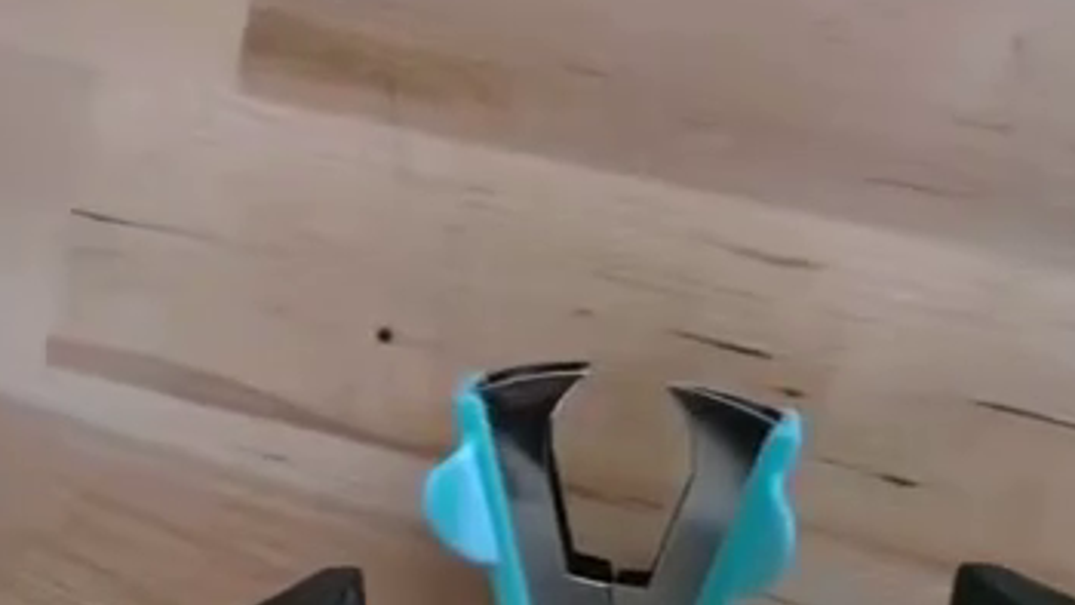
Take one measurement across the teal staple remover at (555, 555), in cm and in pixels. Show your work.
Real size ~ 3.9 cm
Opposite edges: (437, 531), (747, 595)
Size in pixels = sqrt((747 - 437)**2 + (595 - 531)**2) = 317 px
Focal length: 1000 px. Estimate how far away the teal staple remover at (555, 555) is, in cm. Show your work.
Depth = focal length * real size / size in pixels = 1000 * 3.9 / 317 = 12.3 cm
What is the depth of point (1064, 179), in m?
0.13
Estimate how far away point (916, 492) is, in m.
0.14
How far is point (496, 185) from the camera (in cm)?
14.3
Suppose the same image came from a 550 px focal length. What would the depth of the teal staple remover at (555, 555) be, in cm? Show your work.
Depth = focal length * real size / size in pixels = 550 * 3.9 / 317 = 6.8 cm
